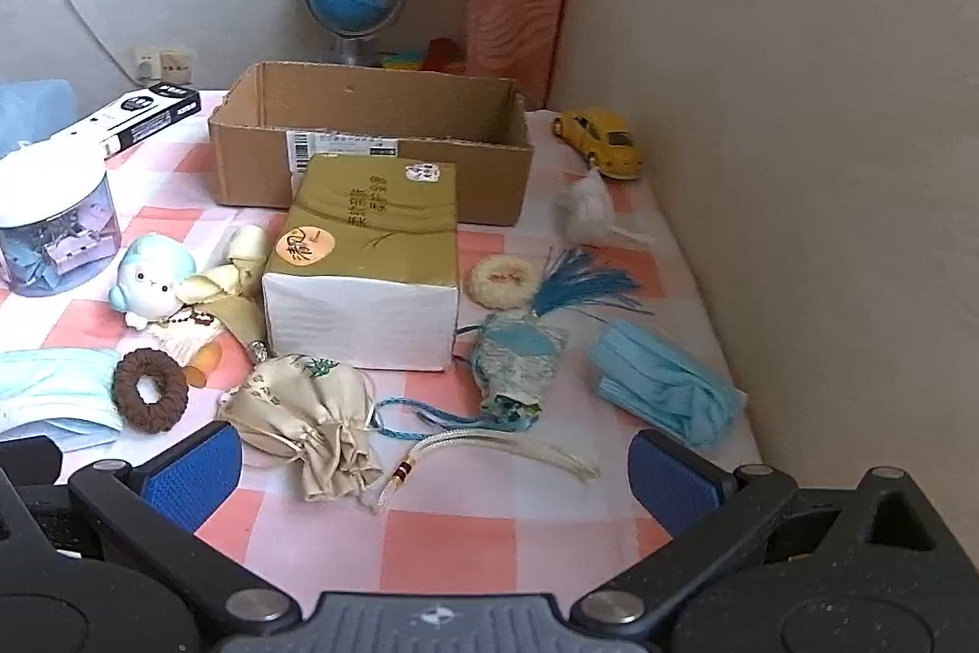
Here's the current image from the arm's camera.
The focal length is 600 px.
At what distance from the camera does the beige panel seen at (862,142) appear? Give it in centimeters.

Its depth is about 23.2 centimeters.

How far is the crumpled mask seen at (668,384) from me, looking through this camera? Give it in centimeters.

28.7 centimeters or so.

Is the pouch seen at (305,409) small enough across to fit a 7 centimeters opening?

yes

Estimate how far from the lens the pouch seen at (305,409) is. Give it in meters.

Looks like 0.254 meters.

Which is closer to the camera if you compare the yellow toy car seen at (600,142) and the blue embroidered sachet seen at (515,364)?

It looks like the blue embroidered sachet is nearer.

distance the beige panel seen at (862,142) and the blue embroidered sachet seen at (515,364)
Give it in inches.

Around 8.2 inches, point to point.

